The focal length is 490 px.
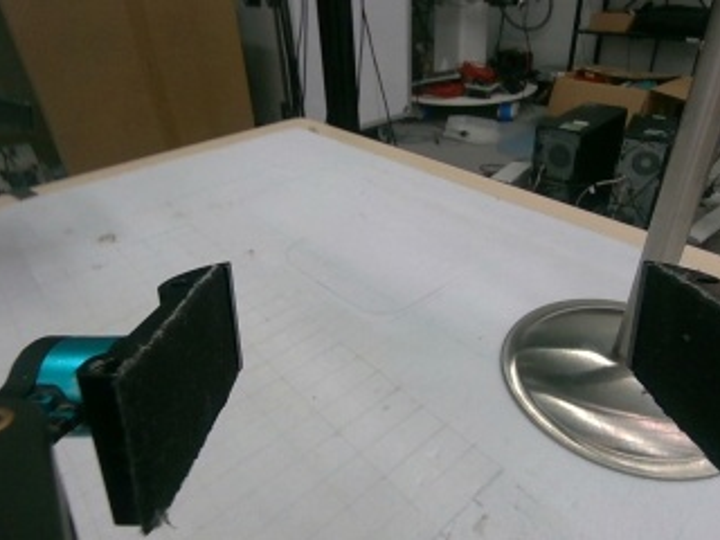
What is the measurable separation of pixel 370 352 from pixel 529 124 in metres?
2.910

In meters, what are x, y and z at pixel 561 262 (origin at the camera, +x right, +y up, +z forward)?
(0.171, 0.007, 0.407)

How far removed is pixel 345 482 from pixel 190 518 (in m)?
0.077

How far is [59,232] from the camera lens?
1.699 feet

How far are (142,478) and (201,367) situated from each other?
0.021 m

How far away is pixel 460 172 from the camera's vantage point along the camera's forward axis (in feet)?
1.926

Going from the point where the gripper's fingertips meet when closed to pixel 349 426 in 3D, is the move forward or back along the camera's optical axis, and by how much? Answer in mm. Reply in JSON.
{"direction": "forward", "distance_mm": 168}

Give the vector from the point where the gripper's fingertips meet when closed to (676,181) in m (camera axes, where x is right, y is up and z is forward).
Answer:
(0.135, 0.048, 0.111)

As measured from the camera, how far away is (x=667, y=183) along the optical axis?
0.744 ft

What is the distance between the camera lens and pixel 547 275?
392mm

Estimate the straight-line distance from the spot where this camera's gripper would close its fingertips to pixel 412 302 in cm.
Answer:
26.4

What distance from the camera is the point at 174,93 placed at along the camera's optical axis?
1940 mm

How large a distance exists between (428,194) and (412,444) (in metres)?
0.328

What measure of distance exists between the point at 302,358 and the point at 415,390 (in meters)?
0.079

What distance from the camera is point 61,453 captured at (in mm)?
279

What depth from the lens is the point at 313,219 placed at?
503 mm

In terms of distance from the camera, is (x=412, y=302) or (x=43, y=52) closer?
(x=412, y=302)

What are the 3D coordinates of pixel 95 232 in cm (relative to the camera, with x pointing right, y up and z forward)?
(-27.0, 3.8, 51.2)

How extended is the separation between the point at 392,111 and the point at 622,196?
1465 mm

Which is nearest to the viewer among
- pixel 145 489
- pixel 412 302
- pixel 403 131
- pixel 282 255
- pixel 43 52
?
pixel 145 489

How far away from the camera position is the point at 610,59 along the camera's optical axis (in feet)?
9.868

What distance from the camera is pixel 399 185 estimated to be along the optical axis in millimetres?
562

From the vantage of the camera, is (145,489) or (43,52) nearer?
(145,489)

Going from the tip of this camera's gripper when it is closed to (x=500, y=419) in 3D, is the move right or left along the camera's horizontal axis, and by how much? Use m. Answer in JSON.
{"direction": "right", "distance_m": 0.066}

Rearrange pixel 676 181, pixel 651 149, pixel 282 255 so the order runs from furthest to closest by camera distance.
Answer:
1. pixel 651 149
2. pixel 282 255
3. pixel 676 181

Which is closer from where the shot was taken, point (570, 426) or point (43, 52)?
point (570, 426)

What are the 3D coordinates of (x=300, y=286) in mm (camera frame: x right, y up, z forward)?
(-48, -14, 402)
